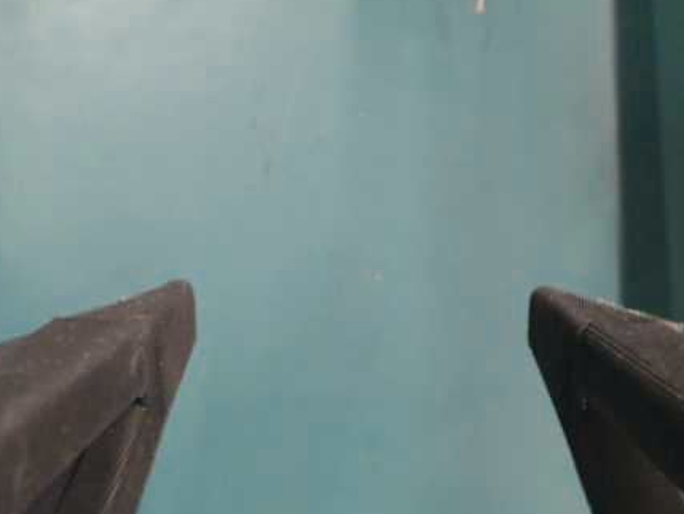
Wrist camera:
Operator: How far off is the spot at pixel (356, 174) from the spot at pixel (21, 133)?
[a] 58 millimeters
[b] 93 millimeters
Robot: [b] 93 millimeters
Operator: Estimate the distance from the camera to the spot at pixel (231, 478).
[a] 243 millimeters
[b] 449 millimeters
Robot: [a] 243 millimeters
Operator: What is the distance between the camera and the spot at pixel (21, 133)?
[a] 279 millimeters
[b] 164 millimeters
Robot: [a] 279 millimeters
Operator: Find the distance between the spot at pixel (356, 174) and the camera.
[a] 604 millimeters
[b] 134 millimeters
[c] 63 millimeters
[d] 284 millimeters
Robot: [d] 284 millimeters
